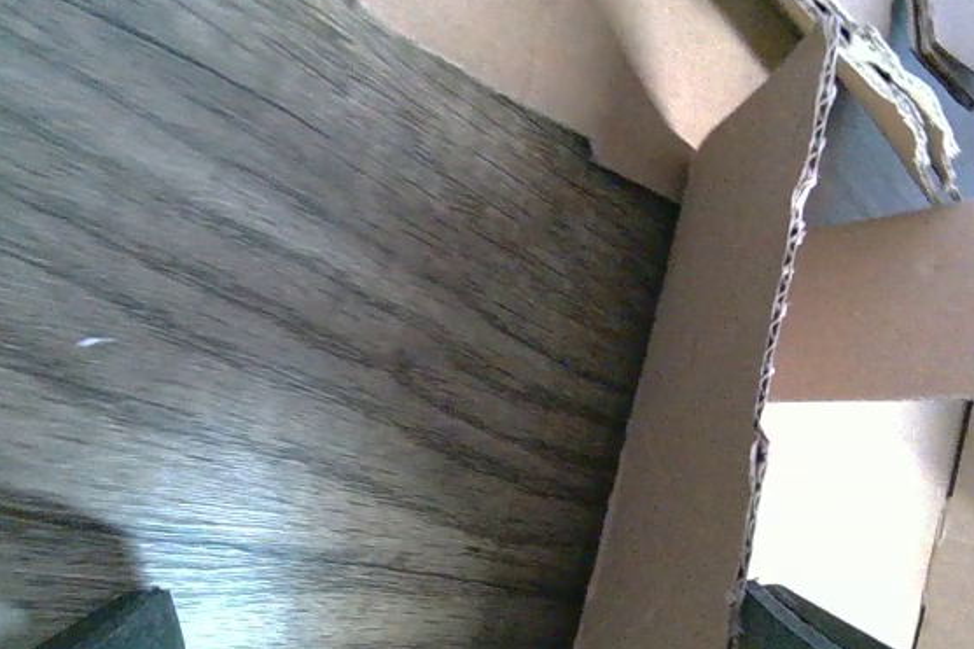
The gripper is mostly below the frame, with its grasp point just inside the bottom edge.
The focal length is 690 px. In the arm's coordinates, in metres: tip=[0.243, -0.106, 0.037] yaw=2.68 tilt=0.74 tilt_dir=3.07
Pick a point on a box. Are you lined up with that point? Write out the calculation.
Box: at (656, 51)
Spot straight below the gripper: (337, 553)
Error right in the image ≈ 0.086 m
Error up in the image ≈ 0.095 m
Image right, in the arm's axes = (cos(yaw), sin(yaw)) = (cos(2.68), sin(2.68)) = (-0.895, 0.445)
Image up, in the arm's axes = (-sin(yaw), cos(yaw)) = (-0.445, -0.895)
Move = error right · image right + error up · image up = 0.086 · (-0.895, 0.445) + 0.095 · (-0.445, -0.895) = (-0.119, -0.047) m
New position = tip + move = (0.243, -0.106) + (-0.119, -0.047) = (0.124, -0.153) m
Distance to move = √((-0.119)² + (-0.047)²) = 0.128 m
Lined up (within 0.02 m)? 0.128 ≥ 0.02, so no
